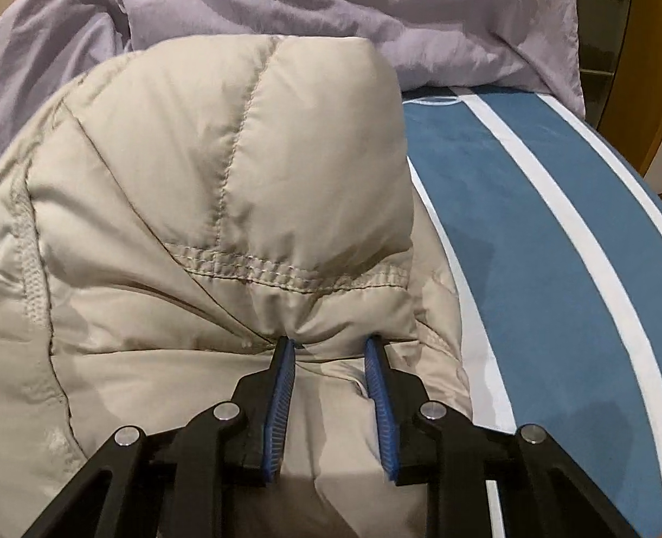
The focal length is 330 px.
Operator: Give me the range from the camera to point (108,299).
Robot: 0.093 m.
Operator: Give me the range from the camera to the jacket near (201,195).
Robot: 0.096 m.
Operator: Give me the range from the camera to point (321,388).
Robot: 0.106 m.
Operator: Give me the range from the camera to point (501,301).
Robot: 0.195 m.
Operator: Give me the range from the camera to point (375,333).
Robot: 0.114 m.
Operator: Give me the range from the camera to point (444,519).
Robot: 0.042 m.
